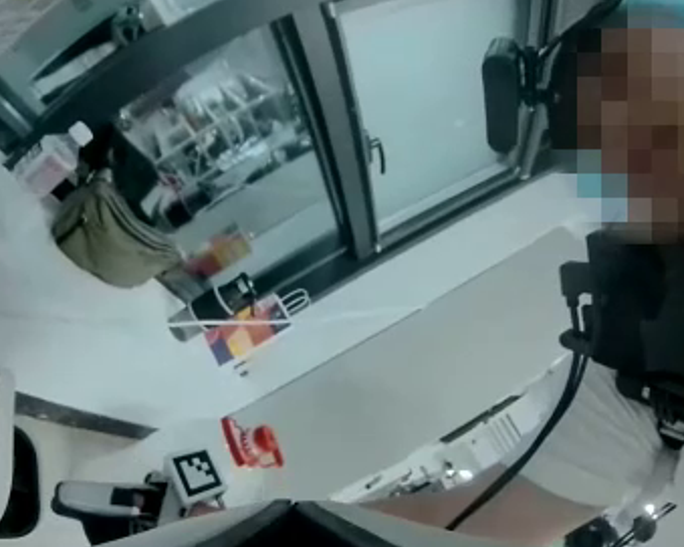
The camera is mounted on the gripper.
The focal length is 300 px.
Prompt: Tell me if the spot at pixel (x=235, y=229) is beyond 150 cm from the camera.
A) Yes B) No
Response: B)

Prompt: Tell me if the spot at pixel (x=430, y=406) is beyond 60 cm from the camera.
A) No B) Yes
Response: B)

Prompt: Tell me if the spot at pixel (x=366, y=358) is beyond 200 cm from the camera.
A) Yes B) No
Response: B)

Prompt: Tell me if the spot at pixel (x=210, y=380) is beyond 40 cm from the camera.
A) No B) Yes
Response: B)

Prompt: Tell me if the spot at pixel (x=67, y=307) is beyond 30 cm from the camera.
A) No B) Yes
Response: B)

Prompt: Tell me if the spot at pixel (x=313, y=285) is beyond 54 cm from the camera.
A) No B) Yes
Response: B)

